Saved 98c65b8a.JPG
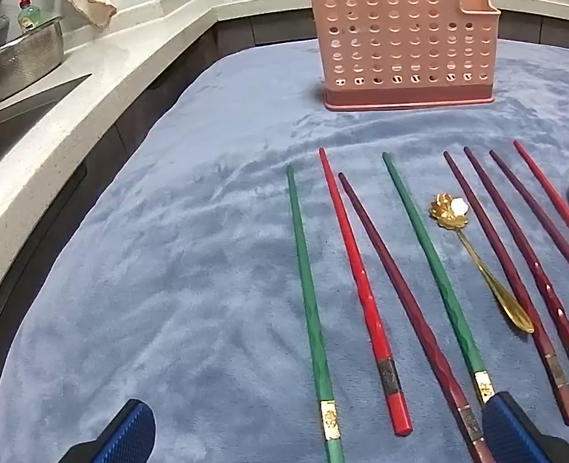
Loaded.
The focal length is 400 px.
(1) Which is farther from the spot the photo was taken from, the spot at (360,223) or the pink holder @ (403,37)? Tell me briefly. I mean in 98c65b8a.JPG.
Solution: The pink holder @ (403,37) lies farther out.
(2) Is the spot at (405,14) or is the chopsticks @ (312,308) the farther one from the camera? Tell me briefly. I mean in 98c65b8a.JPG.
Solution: That's the spot at (405,14).
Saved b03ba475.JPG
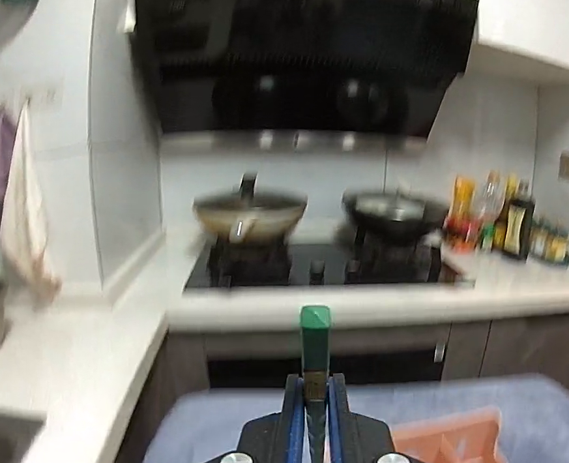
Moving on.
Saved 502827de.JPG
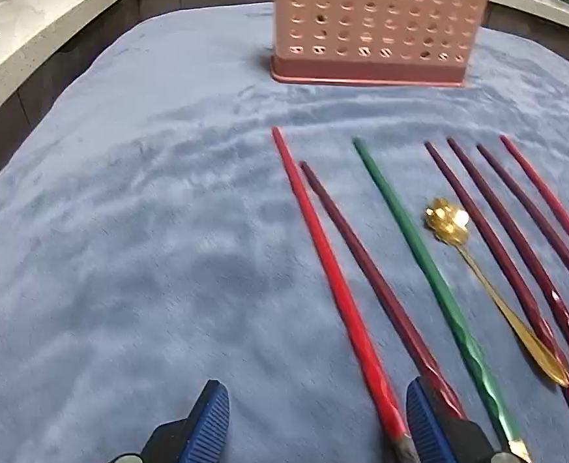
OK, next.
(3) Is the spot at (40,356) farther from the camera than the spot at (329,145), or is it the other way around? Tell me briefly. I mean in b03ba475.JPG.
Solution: The spot at (329,145) lies farther out.
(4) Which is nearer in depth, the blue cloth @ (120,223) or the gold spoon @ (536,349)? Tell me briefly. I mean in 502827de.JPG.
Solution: The gold spoon is closest.
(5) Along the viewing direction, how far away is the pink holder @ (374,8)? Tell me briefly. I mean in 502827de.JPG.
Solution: Maybe 28.3 centimeters.
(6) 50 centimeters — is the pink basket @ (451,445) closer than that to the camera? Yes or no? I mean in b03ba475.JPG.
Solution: yes
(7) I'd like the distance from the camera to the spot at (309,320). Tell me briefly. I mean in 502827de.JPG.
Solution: About 16.7 centimeters from the camera.
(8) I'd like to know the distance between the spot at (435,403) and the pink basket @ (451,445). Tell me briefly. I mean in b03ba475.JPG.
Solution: Around 25.9 centimeters.
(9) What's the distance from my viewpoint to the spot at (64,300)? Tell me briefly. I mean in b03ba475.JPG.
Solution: Its depth is about 81.7 centimeters.
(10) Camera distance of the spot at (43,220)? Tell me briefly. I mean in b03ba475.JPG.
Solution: That's 75.8 centimeters.
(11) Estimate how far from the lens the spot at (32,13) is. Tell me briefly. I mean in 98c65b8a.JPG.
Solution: Looks like 80.9 centimeters.
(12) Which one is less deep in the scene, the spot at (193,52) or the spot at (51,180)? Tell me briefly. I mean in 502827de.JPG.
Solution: The spot at (51,180) is closer.
